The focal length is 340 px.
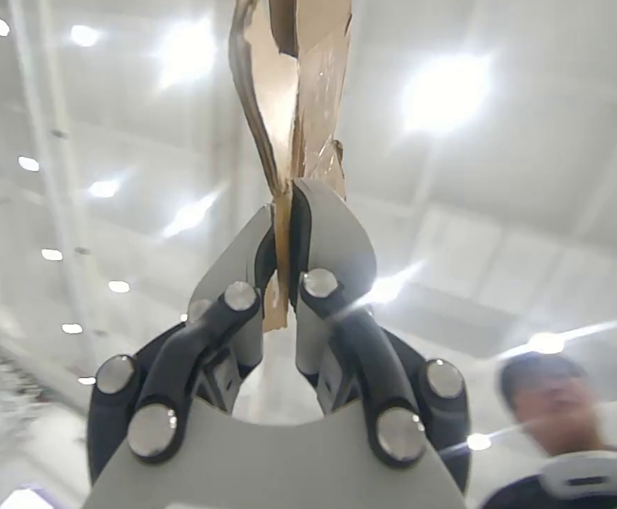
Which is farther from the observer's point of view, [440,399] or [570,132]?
[570,132]

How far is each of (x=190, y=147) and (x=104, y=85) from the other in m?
1.31

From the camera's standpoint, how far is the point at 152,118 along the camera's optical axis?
385.1 centimetres

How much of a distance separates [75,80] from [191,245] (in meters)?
2.73

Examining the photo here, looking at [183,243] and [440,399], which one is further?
[183,243]

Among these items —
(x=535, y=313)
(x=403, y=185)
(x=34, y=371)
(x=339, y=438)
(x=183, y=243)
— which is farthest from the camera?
(x=34, y=371)

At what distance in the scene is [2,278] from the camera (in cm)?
488.6

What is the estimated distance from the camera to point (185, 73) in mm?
3391

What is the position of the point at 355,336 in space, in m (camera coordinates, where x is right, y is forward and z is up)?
(0.011, 0.079, -0.018)

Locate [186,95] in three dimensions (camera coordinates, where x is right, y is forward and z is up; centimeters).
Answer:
(-135.3, 356.8, 181.6)

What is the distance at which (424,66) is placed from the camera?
10.113ft

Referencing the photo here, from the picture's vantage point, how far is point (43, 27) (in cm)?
301.1

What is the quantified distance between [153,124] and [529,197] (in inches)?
168.62

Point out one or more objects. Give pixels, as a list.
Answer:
- carton [315,57]

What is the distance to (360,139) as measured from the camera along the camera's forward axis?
12.286ft

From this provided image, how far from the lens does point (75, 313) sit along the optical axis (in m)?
5.38

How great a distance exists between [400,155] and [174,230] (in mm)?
3314

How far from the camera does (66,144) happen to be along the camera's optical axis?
3911 millimetres
